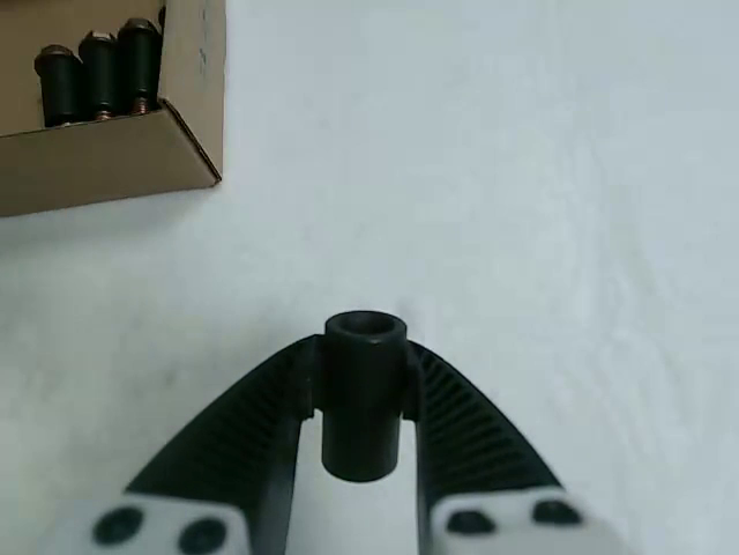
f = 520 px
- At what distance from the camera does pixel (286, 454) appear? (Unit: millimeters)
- About 95 mm.
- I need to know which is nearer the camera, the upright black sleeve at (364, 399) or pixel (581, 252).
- The upright black sleeve at (364, 399).
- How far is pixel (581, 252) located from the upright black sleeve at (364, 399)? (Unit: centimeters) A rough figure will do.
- About 11 cm.
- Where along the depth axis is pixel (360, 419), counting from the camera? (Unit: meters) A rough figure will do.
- About 0.12 m.
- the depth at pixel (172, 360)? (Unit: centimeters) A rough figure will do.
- About 20 cm.
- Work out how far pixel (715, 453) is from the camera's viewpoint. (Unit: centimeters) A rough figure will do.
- About 16 cm.
